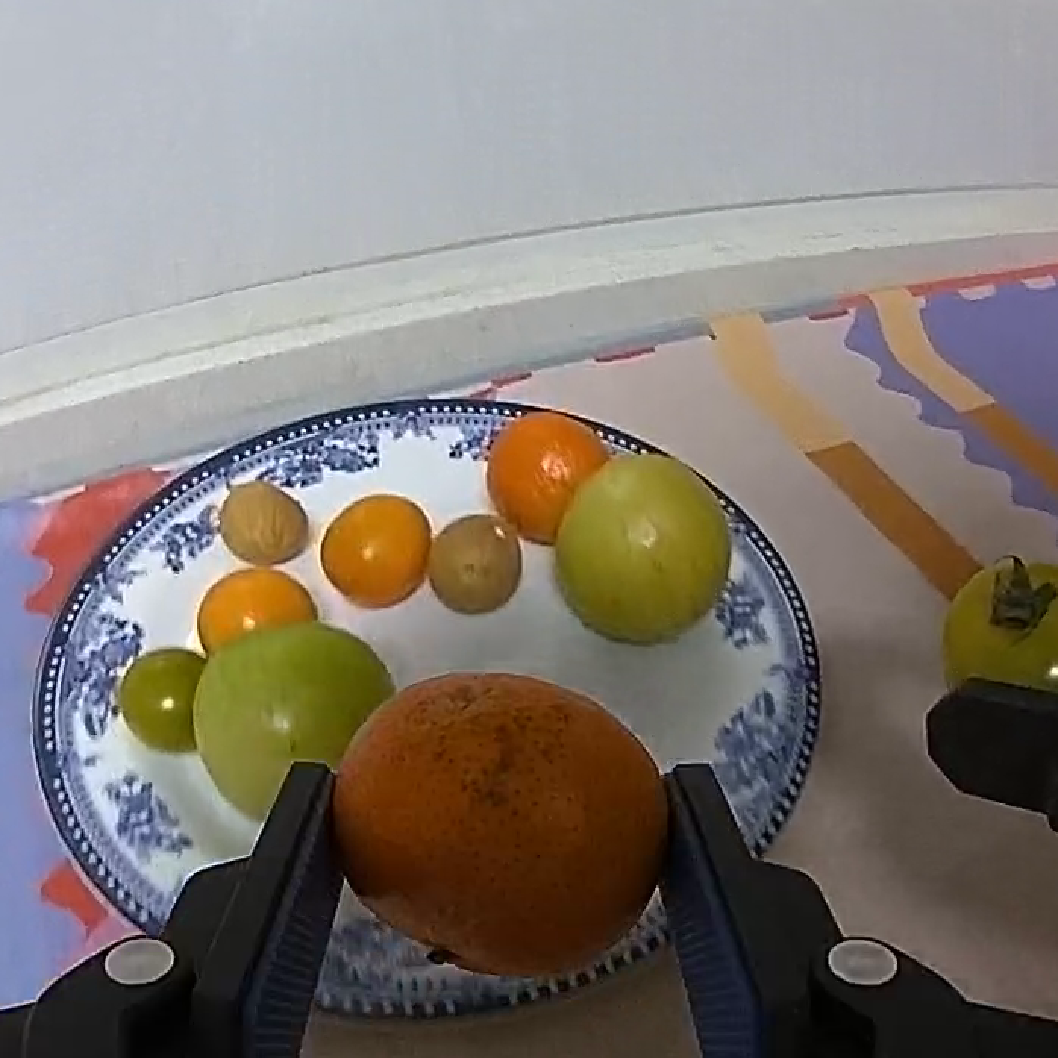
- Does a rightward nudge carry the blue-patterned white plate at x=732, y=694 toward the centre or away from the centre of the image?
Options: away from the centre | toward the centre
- away from the centre
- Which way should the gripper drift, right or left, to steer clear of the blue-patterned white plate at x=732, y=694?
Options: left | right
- left
